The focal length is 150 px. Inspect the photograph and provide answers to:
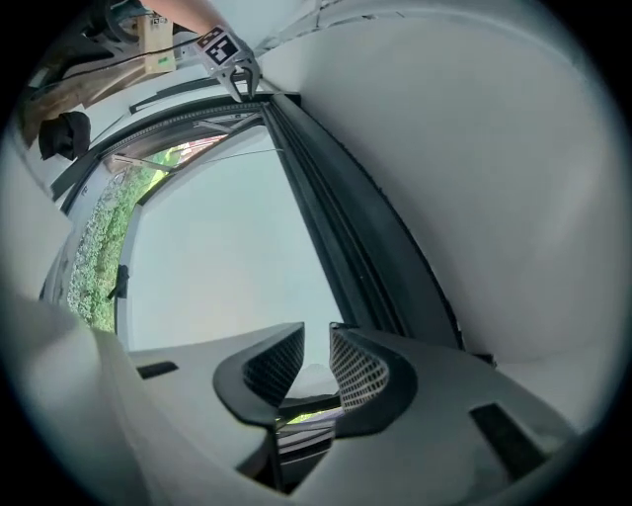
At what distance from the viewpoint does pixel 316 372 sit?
208 mm

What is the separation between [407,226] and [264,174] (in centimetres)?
39.9

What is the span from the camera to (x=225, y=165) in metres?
0.45

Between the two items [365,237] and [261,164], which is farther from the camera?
[261,164]

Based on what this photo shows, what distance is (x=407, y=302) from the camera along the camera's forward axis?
0.456ft

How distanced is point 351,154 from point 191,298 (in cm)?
52.7

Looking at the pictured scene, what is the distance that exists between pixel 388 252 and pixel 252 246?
27.5 centimetres

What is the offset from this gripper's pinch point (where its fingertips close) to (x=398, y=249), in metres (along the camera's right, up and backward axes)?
(0.102, 0.053, -0.054)

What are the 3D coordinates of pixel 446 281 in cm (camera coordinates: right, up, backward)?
(20.5, -5.0, -18.9)

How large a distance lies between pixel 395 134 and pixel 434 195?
0.426 ft

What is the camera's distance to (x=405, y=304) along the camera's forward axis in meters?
0.14

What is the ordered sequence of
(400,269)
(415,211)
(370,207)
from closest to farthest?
(400,269), (370,207), (415,211)

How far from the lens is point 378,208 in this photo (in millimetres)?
183

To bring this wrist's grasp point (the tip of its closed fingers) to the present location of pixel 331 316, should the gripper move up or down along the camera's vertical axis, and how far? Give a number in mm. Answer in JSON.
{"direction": "down", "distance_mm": 64}

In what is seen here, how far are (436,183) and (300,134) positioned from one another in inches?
10.96

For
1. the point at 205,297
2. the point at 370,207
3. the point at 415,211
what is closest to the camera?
the point at 370,207

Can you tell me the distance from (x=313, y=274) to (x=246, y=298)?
0.473ft

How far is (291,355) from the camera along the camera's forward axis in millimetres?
86

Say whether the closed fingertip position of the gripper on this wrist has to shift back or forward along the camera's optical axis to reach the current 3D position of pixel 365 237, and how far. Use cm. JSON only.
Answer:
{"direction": "forward", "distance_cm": 6.5}

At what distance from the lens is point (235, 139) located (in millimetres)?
465

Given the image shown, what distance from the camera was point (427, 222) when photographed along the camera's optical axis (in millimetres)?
208

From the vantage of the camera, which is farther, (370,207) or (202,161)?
(202,161)

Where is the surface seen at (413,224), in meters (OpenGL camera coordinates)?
(0.168, 0.043, -0.232)

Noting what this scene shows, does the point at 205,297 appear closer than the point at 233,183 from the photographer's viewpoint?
Yes

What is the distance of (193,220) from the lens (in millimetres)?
373

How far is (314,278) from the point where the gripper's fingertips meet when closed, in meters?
0.17

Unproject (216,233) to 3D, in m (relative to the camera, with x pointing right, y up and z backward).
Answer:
(-0.258, 0.041, -0.343)
